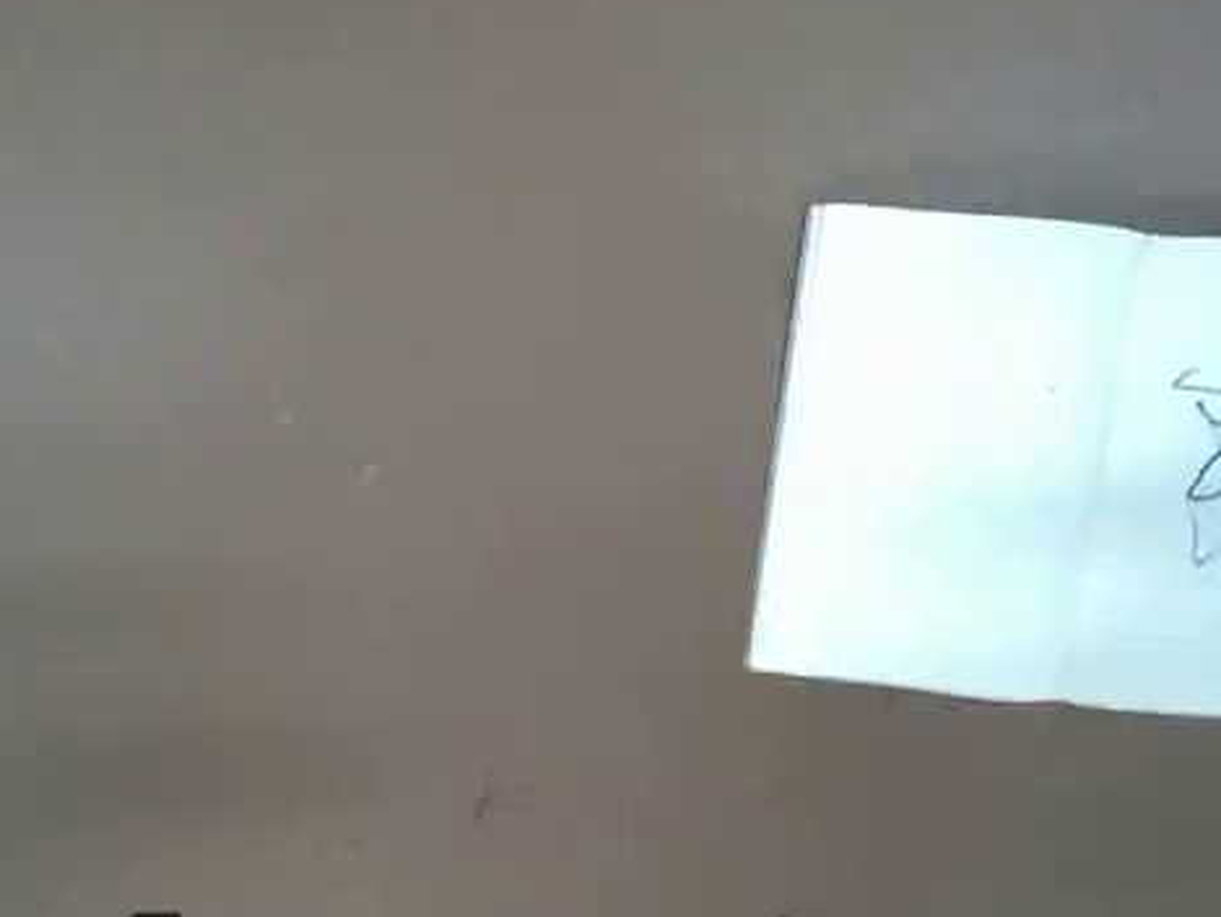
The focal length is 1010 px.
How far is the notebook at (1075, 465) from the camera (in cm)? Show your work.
True span ≈ 21.0 cm
Edge pixels: (1053, 699), (1099, 226)
Span in pixels = √((1099 − 1053)² + (699 − 226)²) = 475 px
Distance = focal length × true span / span in pixels = 1010 × 21.0 / 475 = 44.7 cm
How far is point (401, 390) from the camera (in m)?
0.462
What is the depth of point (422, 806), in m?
0.506
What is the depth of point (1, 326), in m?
0.465
